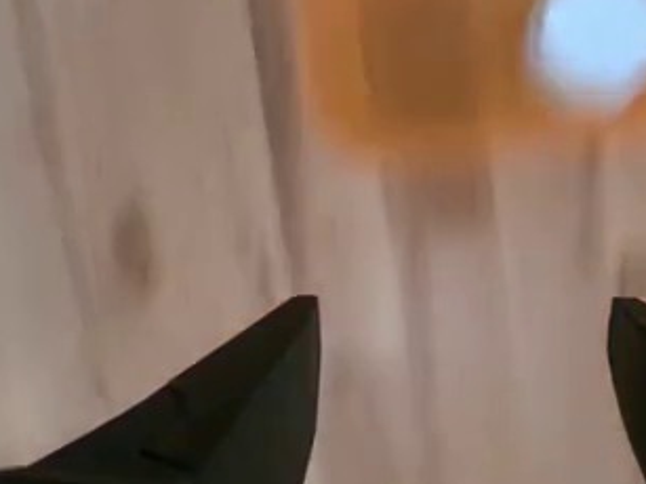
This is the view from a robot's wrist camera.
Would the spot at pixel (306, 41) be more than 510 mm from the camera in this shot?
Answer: no
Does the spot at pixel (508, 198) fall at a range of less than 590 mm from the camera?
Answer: yes
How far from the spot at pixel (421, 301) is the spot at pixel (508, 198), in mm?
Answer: 54 mm
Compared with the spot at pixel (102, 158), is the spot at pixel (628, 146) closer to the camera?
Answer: yes
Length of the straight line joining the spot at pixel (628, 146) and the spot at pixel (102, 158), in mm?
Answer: 214 mm
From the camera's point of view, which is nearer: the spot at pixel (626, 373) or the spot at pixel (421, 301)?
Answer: the spot at pixel (626, 373)
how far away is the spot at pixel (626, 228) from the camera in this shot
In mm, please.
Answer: 254 mm
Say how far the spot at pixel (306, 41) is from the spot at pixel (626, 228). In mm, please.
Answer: 146 mm
